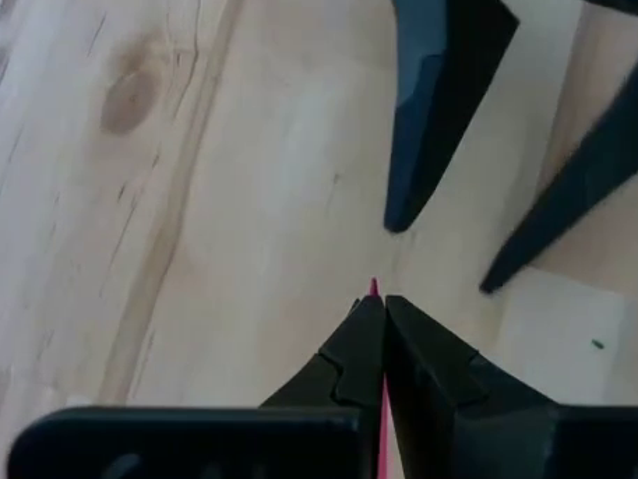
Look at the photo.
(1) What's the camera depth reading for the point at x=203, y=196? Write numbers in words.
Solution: Seventeen centimetres
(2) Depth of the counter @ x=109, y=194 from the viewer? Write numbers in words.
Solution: Seventeen centimetres
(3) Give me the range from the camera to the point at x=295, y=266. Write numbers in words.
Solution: Seventeen centimetres
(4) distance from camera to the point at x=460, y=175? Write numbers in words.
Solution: Seventeen centimetres
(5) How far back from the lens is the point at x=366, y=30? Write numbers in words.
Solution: Seventeen centimetres
